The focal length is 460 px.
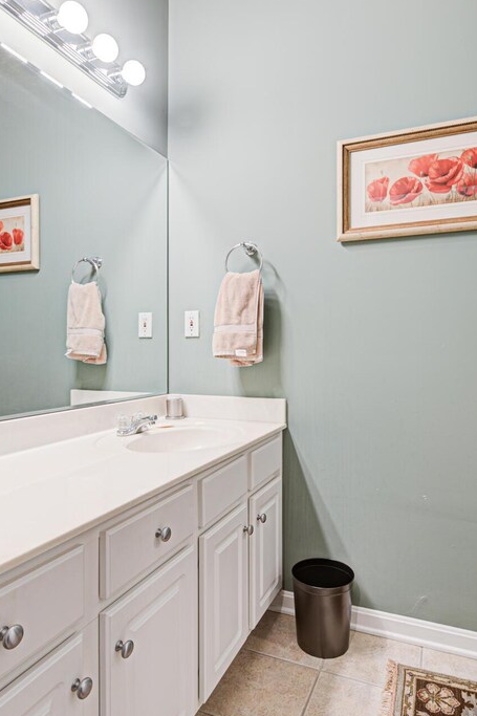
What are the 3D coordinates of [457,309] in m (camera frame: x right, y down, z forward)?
(0.76, -0.17, 1.58)

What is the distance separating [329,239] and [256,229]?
308mm

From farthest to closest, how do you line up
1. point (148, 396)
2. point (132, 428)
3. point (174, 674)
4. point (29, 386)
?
point (148, 396) > point (132, 428) > point (29, 386) > point (174, 674)

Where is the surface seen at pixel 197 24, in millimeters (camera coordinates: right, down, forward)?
(-176, -1441, 1976)

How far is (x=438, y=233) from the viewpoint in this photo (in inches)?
62.1

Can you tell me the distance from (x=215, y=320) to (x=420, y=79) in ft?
3.73

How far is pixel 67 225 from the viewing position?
1.49 metres

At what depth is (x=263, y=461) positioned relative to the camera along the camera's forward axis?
1.62 metres

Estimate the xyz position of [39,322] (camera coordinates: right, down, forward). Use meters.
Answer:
(-0.59, -0.11, 1.38)

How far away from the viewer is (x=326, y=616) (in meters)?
1.56

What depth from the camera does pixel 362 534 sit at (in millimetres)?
1741

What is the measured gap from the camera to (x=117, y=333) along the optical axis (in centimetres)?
175

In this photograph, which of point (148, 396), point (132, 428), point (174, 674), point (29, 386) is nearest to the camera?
point (174, 674)

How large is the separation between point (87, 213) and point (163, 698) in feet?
4.64

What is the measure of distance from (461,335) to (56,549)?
55.2 inches

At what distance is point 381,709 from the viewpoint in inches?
52.8

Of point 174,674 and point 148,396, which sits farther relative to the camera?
point 148,396

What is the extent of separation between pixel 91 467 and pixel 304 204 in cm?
124

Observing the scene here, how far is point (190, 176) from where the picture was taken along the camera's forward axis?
1998 mm

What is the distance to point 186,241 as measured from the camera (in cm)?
201

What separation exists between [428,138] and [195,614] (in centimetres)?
166

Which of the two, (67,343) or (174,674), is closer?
(174,674)
